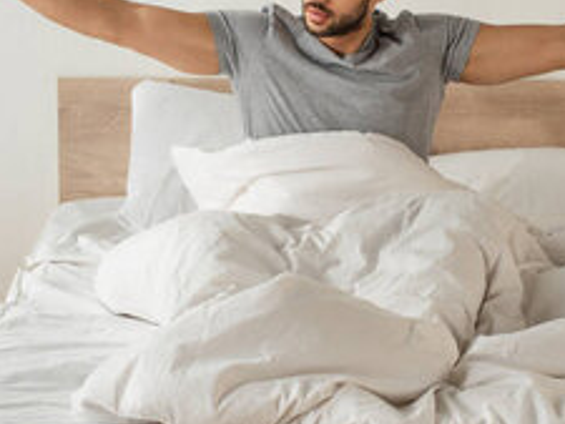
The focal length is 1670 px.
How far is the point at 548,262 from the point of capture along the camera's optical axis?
2763 millimetres

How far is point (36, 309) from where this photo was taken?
2.83 metres

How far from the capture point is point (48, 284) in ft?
9.78

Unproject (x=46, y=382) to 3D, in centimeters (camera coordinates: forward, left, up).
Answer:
(244, 34, -25)

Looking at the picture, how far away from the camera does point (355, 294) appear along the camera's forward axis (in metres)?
2.45

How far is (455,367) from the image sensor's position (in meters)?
2.32

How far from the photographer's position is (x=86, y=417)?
2270mm

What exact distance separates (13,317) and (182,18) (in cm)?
59

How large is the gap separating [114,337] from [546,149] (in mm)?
1274

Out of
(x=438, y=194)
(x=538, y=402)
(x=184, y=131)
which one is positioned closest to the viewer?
(x=538, y=402)

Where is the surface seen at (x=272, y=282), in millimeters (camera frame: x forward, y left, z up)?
(2237, 13, -94)

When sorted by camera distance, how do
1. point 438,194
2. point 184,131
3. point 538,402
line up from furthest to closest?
point 184,131 → point 438,194 → point 538,402

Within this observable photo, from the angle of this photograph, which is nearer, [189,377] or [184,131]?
[189,377]

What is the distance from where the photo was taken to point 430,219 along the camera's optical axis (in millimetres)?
2524

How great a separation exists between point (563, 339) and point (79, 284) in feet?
3.26

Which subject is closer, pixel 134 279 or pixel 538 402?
pixel 538 402

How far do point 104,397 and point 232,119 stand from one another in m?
1.36

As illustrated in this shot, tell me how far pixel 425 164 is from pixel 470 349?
0.61 meters

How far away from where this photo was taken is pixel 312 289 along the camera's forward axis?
7.34 feet

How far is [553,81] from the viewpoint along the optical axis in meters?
3.73

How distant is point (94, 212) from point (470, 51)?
3.21 feet

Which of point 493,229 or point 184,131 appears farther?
point 184,131

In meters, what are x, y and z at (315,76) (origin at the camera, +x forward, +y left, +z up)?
(2.90, -0.06, 0.24)
